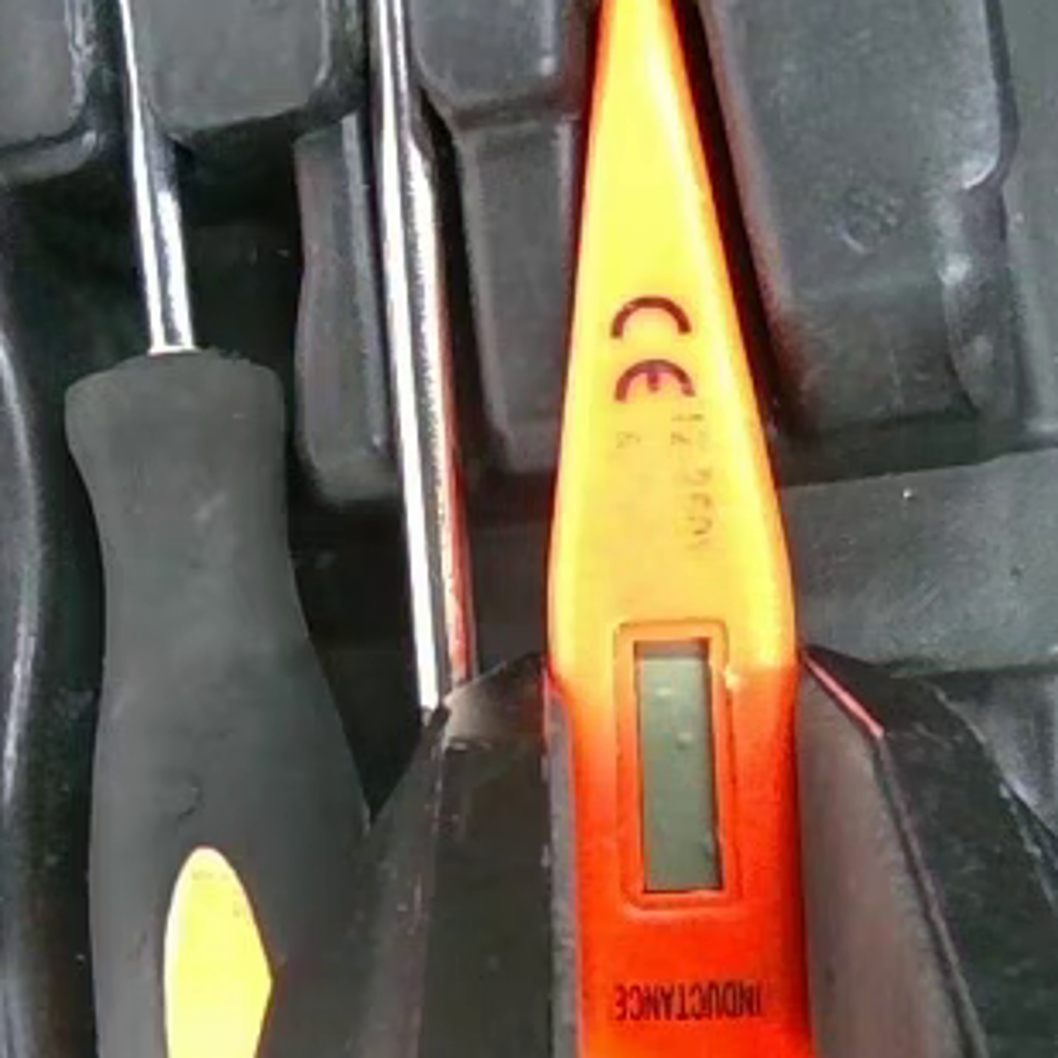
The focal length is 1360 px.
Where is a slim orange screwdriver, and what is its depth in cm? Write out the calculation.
Position in the image: (672, 614)
Opposite edges: (550, 613), (793, 604)
Size in pixels = √((793 - 550)² + (613 - 604)²) = 243 px
Physical size ≈ 1.7 cm
Depth = focal length × physical size / size in pixels = 1360 × 1.7 / 243 = 9.5 cm
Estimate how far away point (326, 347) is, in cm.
11.0
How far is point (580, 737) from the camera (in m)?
0.095
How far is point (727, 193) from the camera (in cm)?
10.4
